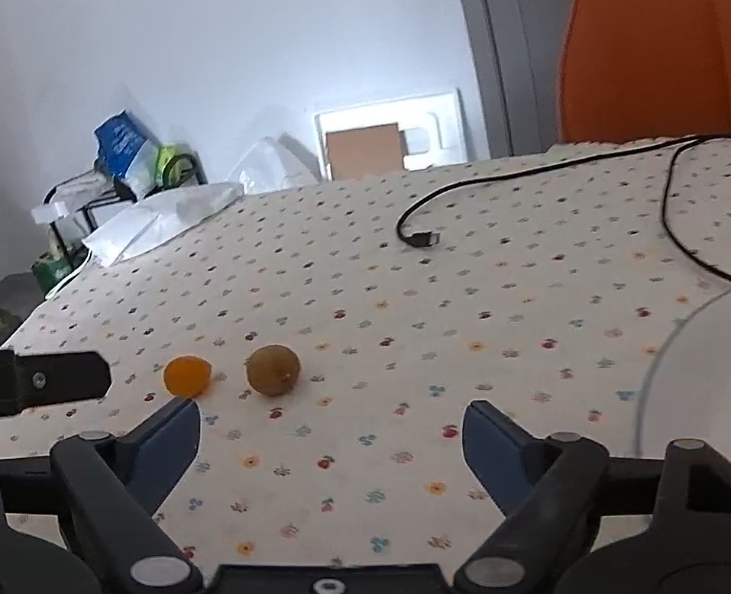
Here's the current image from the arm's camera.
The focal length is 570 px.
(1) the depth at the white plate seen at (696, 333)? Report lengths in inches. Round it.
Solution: About 8in
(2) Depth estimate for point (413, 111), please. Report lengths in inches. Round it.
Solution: About 67in
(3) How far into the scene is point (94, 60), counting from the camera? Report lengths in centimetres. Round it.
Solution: About 182cm
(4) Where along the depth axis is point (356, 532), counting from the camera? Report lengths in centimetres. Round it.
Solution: About 21cm
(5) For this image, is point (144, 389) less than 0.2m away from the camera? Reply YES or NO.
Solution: NO
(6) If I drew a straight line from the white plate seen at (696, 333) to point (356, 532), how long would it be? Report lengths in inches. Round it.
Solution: About 6in
